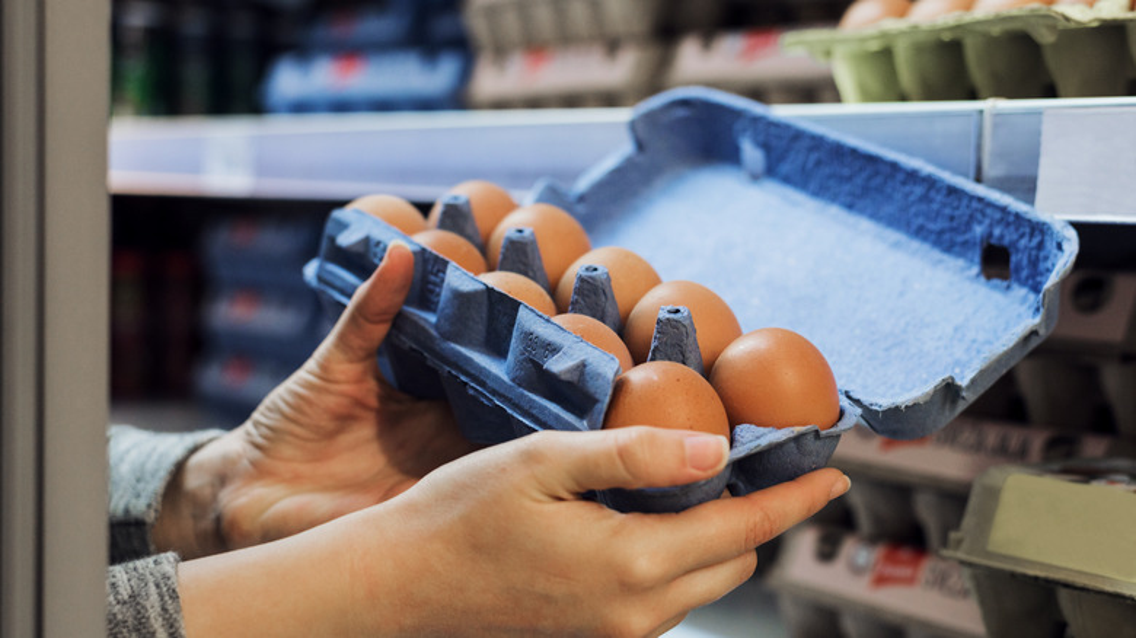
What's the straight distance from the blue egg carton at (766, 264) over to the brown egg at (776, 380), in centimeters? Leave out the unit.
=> 14.3
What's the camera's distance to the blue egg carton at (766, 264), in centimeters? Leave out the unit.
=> 64.6
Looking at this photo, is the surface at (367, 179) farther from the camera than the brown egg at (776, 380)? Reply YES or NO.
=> YES
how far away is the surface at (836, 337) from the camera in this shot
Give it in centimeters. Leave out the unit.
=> 60.2
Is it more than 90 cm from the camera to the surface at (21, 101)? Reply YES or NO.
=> NO
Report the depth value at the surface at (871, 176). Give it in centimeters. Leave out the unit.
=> 64.3
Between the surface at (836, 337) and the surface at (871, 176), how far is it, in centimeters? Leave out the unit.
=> 8.3
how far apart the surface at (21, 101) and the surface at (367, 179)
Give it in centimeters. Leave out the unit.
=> 52.2
